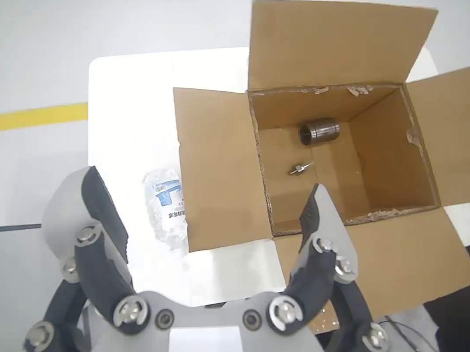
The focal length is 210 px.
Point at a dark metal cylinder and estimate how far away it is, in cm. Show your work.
Pixel: (319, 133)
Edge pixels: (300, 137), (339, 127)
Span in the image = sqrt((339 - 300)^2 + (137 - 127)^2) = 40 px
True span: about 8.5 cm
Distance from the camera = focal length * true span / span in the image = 210 * 8.5 / 40 = 44.6 cm
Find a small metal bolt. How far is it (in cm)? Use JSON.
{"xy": [301, 168], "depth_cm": 46.2}
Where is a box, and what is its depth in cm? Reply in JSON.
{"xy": [342, 165], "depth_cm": 49.3}
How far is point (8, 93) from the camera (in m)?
1.091
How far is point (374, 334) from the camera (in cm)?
6.5
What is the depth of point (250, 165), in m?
0.306
